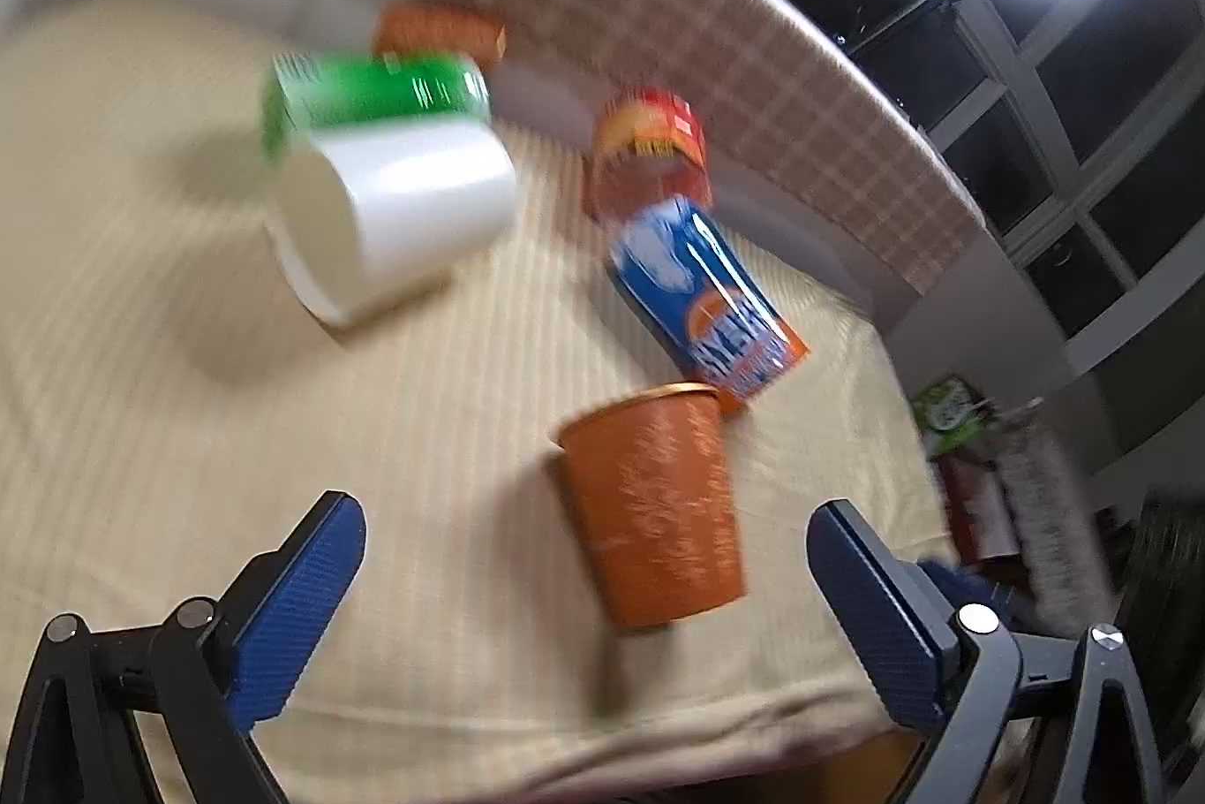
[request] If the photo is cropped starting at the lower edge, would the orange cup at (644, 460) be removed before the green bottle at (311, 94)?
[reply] yes
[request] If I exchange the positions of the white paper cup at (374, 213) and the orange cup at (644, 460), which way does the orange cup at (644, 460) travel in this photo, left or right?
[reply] left
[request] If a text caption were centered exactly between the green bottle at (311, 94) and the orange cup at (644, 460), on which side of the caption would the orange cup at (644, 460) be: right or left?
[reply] right
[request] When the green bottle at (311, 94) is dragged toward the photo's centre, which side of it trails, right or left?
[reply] left
